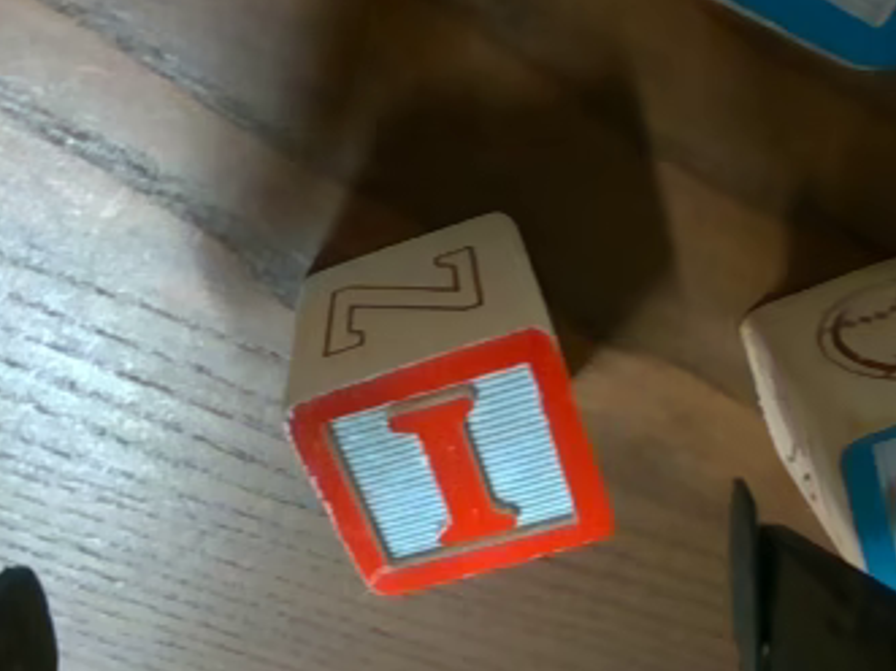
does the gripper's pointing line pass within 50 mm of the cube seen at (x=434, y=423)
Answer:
yes
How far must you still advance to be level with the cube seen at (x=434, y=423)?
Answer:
8 mm
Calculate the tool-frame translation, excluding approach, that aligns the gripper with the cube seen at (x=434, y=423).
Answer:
right: 7 mm; up: 21 mm
